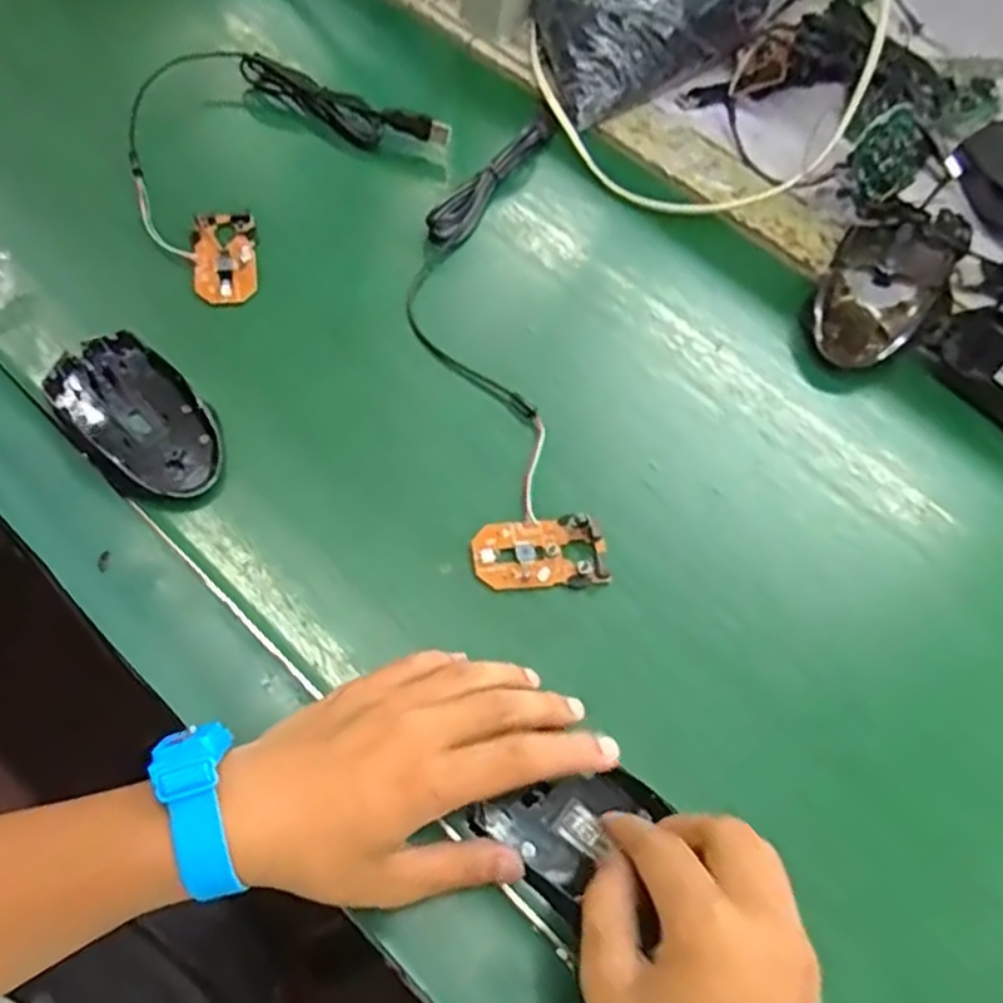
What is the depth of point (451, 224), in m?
0.475
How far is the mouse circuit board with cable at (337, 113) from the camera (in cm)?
52.6
